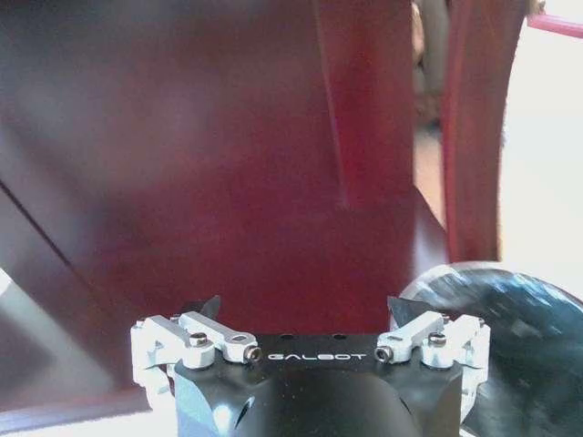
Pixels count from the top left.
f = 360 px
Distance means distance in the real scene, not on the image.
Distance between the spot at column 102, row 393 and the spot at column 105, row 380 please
About 3.0 cm.
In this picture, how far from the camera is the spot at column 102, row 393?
About 72.5 cm.
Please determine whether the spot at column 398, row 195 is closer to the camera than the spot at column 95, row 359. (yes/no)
Yes.
